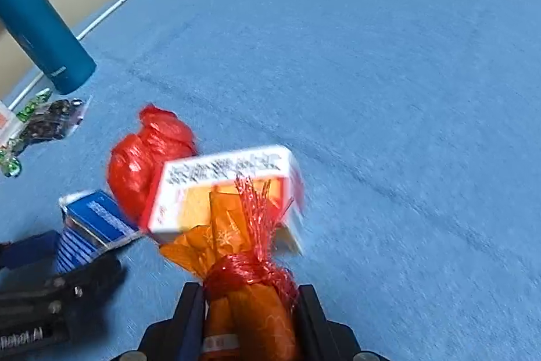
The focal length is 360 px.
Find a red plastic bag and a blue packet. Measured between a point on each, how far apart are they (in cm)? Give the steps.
Red plastic bag: pixel (162, 138), depth ≈ 22.9 cm
Blue packet: pixel (95, 228), depth ≈ 24.3 cm
Offset in the image plane ≈ 8.2 cm
Depth offset = 24.3 - 22.9 = 1.4 cm
Straight-line distance = sqrt(offset in the image plane^2 + depth offset^2) = sqrt(8.2^2 + 1.4^2) = 8.3 cm
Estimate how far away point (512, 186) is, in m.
0.17
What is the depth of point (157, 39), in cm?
41.4
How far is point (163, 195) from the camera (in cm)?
20.1
